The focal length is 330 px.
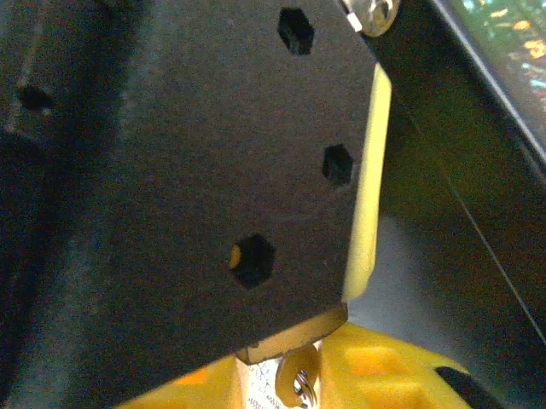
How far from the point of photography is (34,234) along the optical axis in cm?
2.6

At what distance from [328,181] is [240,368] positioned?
0.150 feet

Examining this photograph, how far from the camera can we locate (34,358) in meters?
0.024

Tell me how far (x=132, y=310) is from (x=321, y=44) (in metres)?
0.034

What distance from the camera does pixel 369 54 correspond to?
0.046m

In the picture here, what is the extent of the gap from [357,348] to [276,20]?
6.4 cm

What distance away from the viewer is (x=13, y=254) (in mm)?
25

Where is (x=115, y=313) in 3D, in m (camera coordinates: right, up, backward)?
(-0.012, -0.008, -0.026)

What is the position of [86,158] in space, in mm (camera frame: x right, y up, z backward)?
(-15, 4, -27)

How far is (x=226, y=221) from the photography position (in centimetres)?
3.1

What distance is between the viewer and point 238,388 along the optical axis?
2.34 inches

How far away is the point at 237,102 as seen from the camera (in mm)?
32

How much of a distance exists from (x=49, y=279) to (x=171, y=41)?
2.2 centimetres

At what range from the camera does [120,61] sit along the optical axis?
28 mm
